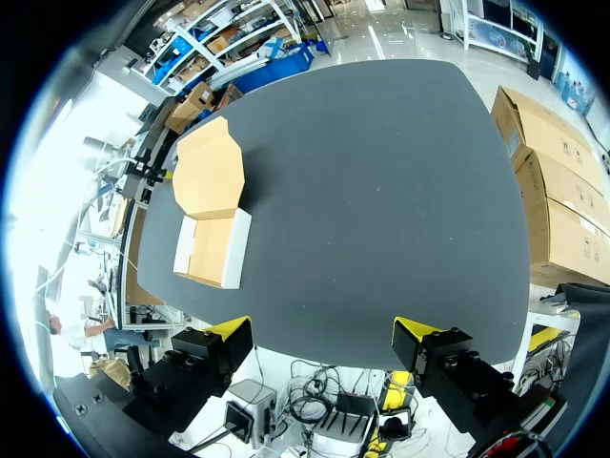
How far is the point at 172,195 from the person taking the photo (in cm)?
55.3

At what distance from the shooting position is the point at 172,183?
0.582 meters

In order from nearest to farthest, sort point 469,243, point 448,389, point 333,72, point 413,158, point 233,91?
point 448,389, point 469,243, point 413,158, point 333,72, point 233,91

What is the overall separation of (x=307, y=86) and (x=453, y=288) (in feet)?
1.855

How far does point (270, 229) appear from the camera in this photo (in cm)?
35.0

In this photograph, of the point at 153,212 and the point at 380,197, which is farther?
the point at 153,212

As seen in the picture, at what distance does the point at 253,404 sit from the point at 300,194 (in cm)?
104.2

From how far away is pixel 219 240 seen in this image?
15.52 inches

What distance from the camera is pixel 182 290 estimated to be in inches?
16.71

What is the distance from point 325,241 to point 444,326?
0.217m

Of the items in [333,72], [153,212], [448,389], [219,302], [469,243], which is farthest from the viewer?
[153,212]

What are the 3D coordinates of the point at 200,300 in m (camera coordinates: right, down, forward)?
(-0.272, 0.129, 0.389)

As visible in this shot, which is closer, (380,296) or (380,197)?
(380,296)

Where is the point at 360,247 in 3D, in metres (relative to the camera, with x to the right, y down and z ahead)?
(0.059, 0.005, 0.284)

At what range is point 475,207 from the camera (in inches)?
9.03

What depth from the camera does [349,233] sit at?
0.968 ft

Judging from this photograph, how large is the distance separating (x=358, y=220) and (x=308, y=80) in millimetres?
453

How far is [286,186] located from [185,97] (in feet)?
7.319

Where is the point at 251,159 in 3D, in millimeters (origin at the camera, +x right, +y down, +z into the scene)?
(-157, -194, 416)

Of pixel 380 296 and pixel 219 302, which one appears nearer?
pixel 380 296

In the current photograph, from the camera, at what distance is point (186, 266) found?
1.352 ft

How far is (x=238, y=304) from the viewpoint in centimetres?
34.4

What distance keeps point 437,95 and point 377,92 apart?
13.2 cm
